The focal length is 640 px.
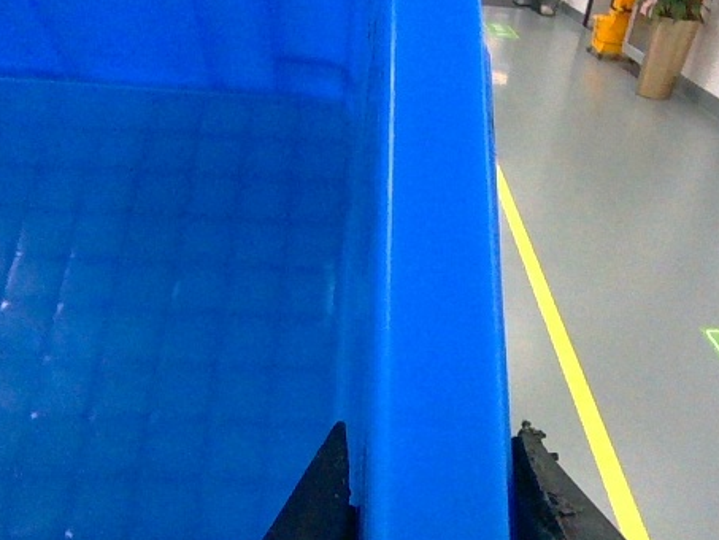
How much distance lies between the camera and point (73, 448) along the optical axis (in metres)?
0.216

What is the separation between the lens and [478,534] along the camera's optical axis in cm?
6.9

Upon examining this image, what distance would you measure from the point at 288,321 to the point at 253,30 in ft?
0.374

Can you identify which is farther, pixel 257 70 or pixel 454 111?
pixel 257 70

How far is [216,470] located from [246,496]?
14 millimetres

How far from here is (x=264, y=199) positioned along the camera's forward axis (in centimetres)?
26.3

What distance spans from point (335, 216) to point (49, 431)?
0.132 meters

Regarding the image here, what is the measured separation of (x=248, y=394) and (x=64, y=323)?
0.246 ft

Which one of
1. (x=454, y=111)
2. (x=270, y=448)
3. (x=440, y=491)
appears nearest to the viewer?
(x=440, y=491)

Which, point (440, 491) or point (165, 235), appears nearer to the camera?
point (440, 491)

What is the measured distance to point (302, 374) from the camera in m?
0.233

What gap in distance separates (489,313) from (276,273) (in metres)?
0.178

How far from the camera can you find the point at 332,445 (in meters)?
0.081

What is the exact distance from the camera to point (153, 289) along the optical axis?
0.245m

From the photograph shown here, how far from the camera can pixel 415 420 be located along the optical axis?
0.073 m

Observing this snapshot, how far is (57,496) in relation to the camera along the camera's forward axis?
20.9cm

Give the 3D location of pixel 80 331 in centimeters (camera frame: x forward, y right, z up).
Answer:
(23.6, -10.4, -2.3)

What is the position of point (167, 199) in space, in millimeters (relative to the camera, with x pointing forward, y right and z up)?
(261, -78, 29)

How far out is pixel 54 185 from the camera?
26.2 cm

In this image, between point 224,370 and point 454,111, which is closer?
point 454,111

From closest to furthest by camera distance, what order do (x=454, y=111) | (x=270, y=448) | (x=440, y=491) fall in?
(x=440, y=491) < (x=454, y=111) < (x=270, y=448)

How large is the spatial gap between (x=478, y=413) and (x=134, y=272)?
20.1 cm

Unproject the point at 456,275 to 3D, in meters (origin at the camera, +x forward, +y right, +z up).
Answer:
(0.081, 0.012, -0.001)
